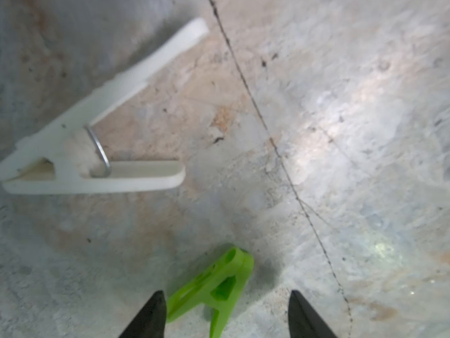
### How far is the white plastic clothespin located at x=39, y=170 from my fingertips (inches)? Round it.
Roughly 3 inches.

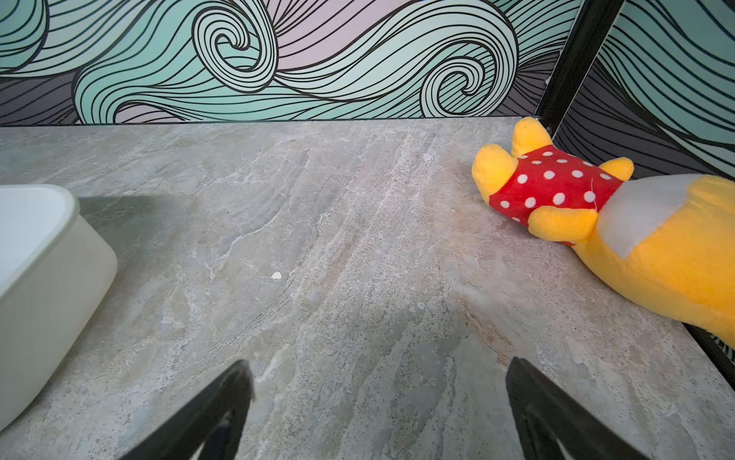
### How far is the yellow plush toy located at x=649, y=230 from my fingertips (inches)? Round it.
Roughly 8 inches.

